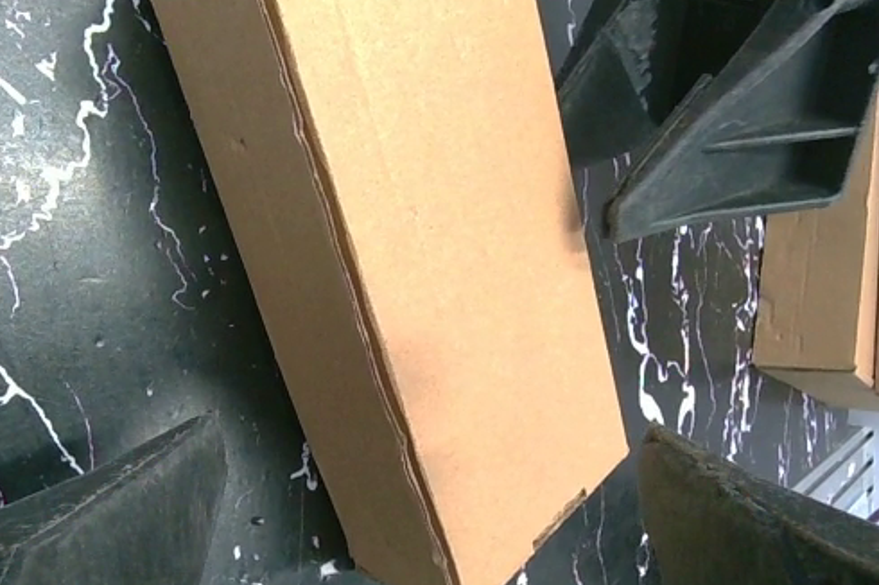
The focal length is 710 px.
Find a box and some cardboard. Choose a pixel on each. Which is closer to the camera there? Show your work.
Box: pixel (363, 63), depth ≈ 15.6 cm
Cardboard: pixel (813, 345), depth ≈ 44.6 cm
Compare the depths: 15.6 < 44.6
Answer: box
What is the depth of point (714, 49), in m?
0.240
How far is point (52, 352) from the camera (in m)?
0.161
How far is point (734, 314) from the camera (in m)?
0.446
